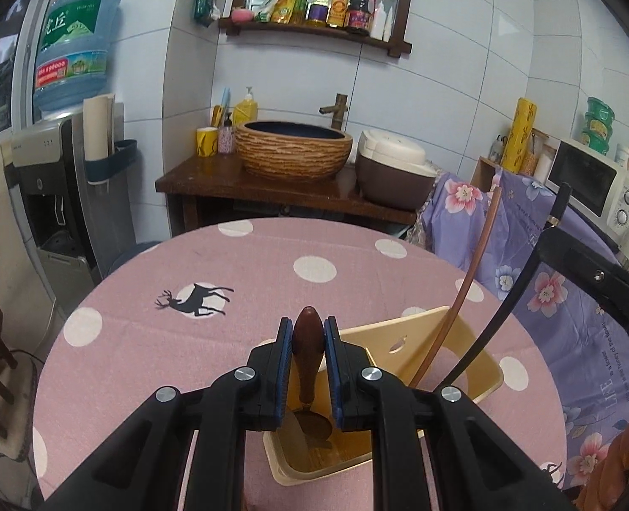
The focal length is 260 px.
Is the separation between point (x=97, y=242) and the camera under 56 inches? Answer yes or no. Yes
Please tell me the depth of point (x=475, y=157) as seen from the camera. 41.6 inches
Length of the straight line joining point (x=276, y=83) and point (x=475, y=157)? 39.5 inches
